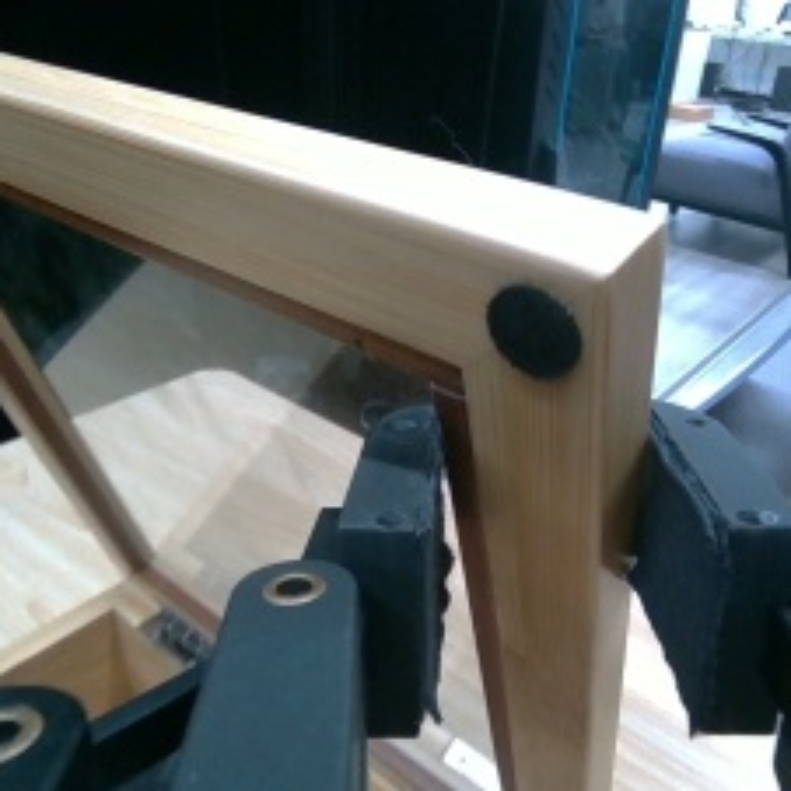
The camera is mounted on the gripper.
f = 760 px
The width of the round black bumper at pixel (x=533, y=330) is 1.1 centimetres.
The round black bumper at pixel (x=533, y=330) sits 7.5 centimetres from the camera.
